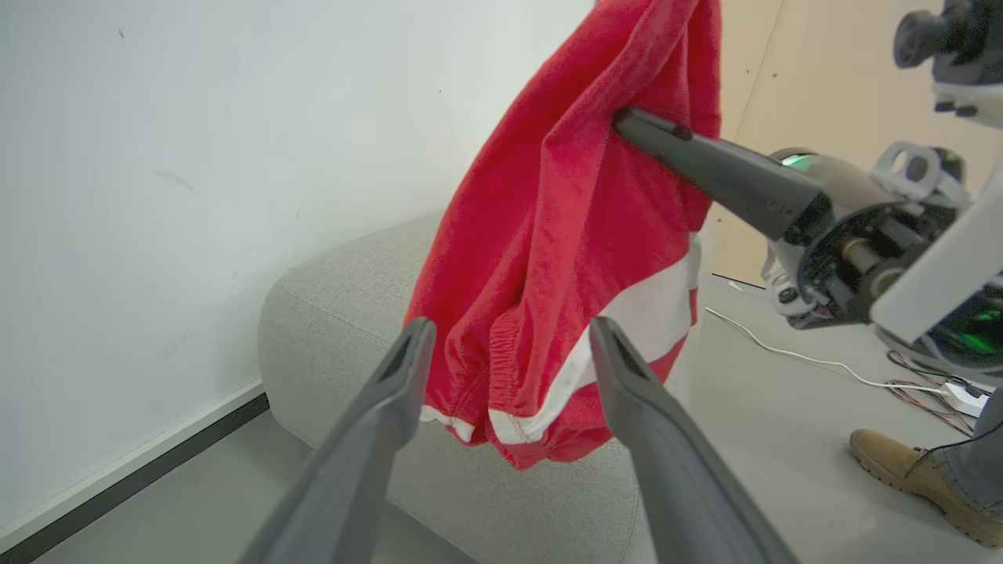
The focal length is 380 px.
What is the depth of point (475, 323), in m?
0.178
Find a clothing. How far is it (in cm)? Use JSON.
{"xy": [566, 247], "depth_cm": 15.4}
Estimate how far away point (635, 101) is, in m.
0.159
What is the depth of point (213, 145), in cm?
51.5
